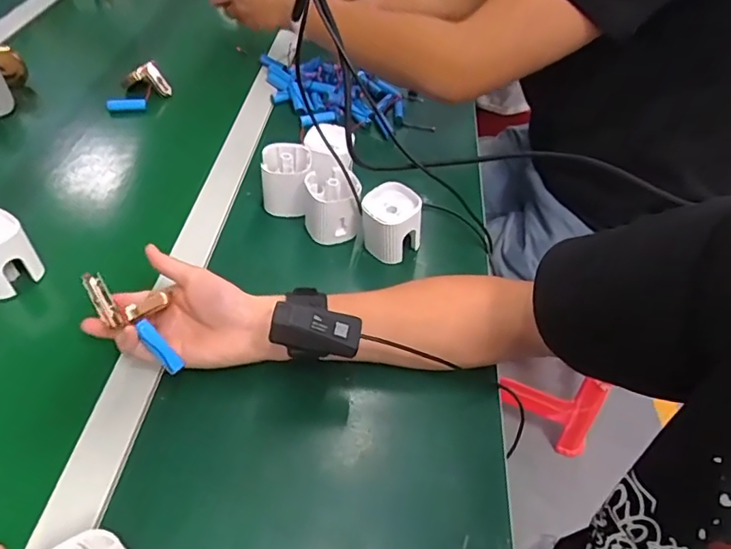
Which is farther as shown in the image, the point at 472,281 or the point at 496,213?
the point at 496,213

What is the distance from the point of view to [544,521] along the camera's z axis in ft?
4.334

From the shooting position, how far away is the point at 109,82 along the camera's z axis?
1671 mm

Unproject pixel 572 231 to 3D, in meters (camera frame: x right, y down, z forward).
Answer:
(0.329, -0.068, 0.823)

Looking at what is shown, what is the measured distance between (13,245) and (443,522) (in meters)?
0.446

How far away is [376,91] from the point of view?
31.51 inches

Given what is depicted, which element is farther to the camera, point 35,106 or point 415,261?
point 35,106

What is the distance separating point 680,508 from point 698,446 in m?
0.045

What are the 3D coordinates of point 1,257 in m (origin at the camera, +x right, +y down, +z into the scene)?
(-0.331, -0.016, 0.471)

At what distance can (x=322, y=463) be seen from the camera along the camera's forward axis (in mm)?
419

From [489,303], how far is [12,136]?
704mm

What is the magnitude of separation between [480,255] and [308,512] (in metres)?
0.336

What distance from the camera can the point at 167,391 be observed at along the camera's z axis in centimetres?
43.5

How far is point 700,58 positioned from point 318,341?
622 mm

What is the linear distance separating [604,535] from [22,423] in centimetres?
57.9

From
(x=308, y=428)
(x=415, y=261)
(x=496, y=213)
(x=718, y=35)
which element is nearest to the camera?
(x=308, y=428)

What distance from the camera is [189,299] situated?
432mm

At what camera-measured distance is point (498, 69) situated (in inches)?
24.35

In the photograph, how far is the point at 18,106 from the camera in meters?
0.740

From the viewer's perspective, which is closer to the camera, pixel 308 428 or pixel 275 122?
pixel 308 428

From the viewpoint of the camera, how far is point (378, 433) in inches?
17.28

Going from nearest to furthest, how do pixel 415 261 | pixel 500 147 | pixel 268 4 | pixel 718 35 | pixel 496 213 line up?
1. pixel 415 261
2. pixel 718 35
3. pixel 268 4
4. pixel 496 213
5. pixel 500 147

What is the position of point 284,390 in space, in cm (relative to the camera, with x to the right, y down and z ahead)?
(-7.2, 10.3, 45.8)
